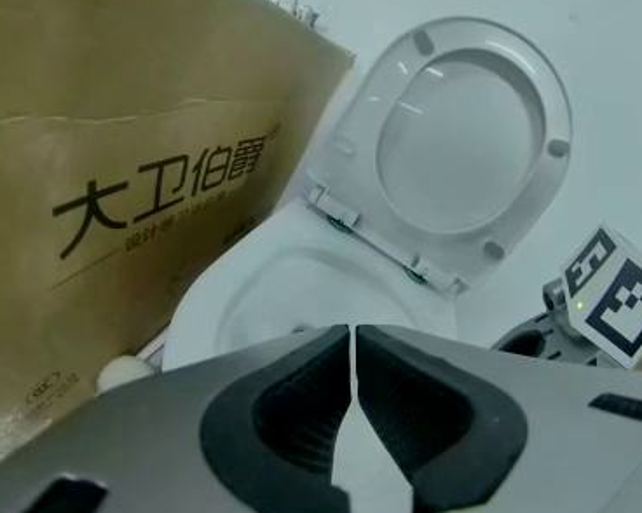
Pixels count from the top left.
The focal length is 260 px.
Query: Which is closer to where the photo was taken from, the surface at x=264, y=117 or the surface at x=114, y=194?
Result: surface at x=114, y=194
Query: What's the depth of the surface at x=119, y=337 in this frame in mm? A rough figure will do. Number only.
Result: 382
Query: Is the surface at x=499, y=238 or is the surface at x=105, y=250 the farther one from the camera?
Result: surface at x=499, y=238
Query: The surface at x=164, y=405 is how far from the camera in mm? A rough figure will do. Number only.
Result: 60
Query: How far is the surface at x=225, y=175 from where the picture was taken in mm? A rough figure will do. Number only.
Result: 395
